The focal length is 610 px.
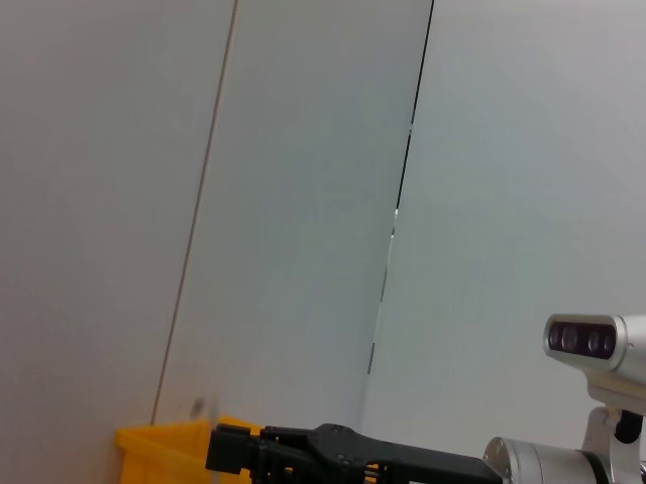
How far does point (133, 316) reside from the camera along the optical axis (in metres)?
0.479

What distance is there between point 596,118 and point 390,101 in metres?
0.251

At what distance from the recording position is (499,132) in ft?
2.655

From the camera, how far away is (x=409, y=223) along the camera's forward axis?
0.856 m

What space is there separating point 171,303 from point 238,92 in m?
0.192

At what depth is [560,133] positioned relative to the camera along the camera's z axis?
2.544ft

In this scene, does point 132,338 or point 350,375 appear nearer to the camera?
point 132,338

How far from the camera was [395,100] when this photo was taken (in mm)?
808

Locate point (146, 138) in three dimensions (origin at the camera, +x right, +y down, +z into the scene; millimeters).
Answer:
(-127, -80, 463)

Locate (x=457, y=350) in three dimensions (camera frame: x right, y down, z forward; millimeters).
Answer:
(185, 138, 802)

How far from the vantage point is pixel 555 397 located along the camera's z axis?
0.737 metres

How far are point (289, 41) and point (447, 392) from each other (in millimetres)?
481

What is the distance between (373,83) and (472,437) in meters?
0.456

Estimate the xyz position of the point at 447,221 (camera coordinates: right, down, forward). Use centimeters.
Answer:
(17.8, -3.1, 83.0)

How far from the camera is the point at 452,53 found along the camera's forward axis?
846 mm

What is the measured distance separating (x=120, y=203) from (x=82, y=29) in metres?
0.121

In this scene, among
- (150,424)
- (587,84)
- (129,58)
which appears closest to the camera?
(129,58)

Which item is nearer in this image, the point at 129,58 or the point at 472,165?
the point at 129,58

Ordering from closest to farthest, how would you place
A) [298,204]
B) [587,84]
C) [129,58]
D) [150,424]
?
1. [129,58]
2. [150,424]
3. [298,204]
4. [587,84]

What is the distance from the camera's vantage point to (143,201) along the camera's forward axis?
1.547ft

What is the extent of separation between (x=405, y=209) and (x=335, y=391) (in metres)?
0.269

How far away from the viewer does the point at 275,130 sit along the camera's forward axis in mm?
595

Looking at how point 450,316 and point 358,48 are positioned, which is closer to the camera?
point 358,48
